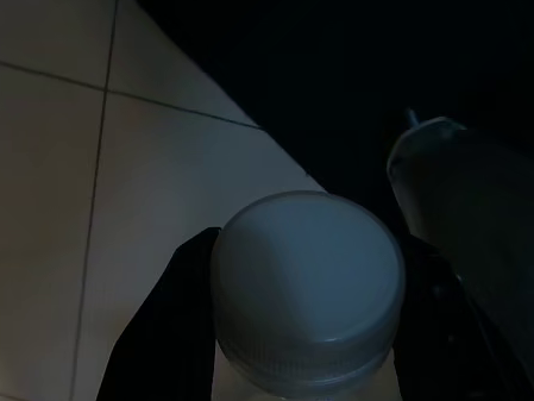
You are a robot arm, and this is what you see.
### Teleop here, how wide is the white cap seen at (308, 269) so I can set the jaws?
3.3 centimeters

